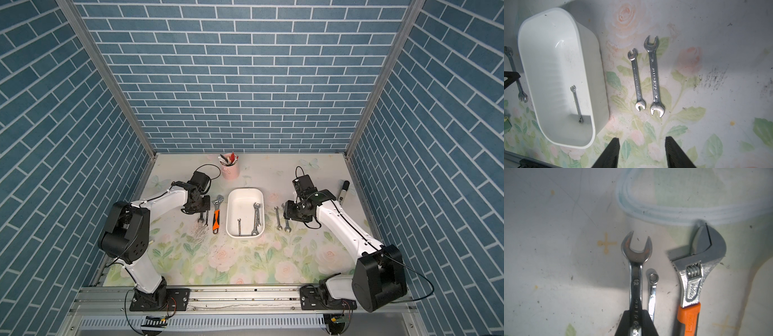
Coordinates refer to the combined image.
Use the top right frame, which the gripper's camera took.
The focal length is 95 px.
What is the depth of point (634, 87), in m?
0.211
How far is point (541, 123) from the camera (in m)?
0.221
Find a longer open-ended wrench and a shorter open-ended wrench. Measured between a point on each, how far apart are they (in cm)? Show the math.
Longer open-ended wrench: pixel (654, 77), depth ≈ 19.0 cm
Shorter open-ended wrench: pixel (636, 81), depth ≈ 20.3 cm
Offset across the image ≈ 3.7 cm
Depth offset = 20.3 - 19.0 = 1.3 cm
Distance = sqrt(offset across the image^2 + depth offset^2) = sqrt(3.7^2 + 1.3^2) = 3.9 cm
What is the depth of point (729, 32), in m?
0.150
